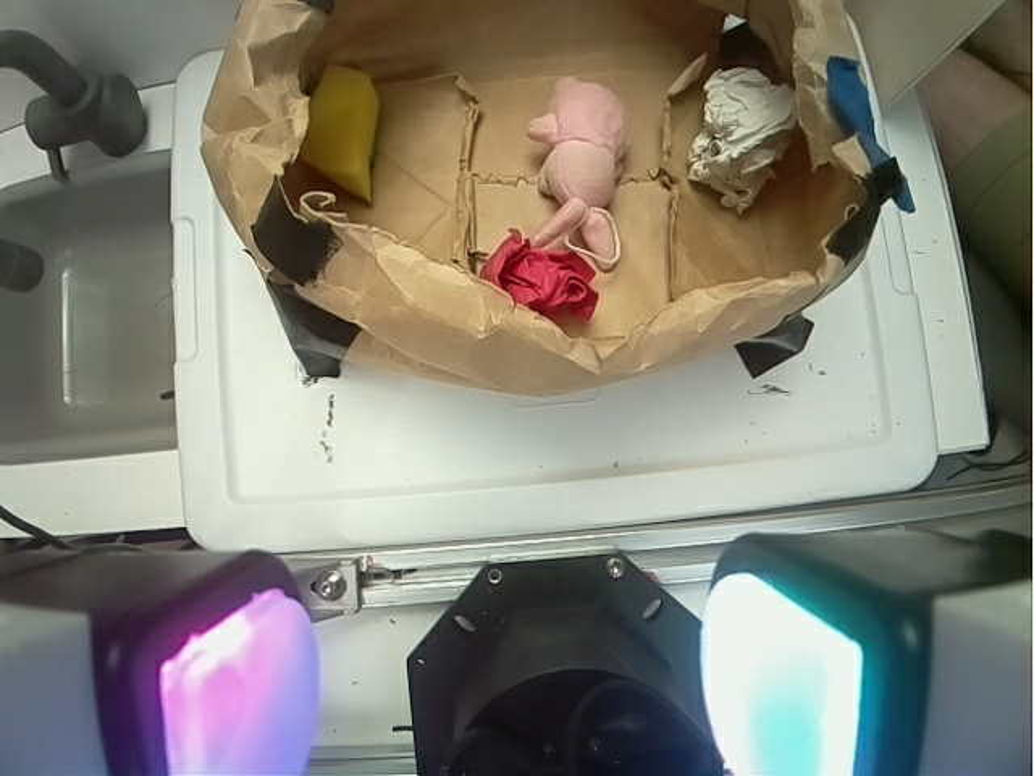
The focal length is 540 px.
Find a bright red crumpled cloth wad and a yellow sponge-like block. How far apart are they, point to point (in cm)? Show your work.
Bright red crumpled cloth wad: pixel (548, 275), depth ≈ 23.7 cm
Yellow sponge-like block: pixel (343, 110), depth ≈ 26.2 cm
Gap across the image ≈ 13.4 cm
Depth gap = 26.2 - 23.7 = 2.5 cm
Straight-line distance = sqrt(gap across the image^2 + depth gap^2) = sqrt(13.4^2 + 2.5^2) = 13.6 cm
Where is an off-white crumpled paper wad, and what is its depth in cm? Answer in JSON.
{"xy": [742, 128], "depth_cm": 23.8}
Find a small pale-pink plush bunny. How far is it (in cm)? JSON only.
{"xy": [580, 154], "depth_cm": 24.9}
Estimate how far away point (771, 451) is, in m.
0.268
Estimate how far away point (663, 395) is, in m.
0.273
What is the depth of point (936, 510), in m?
0.265
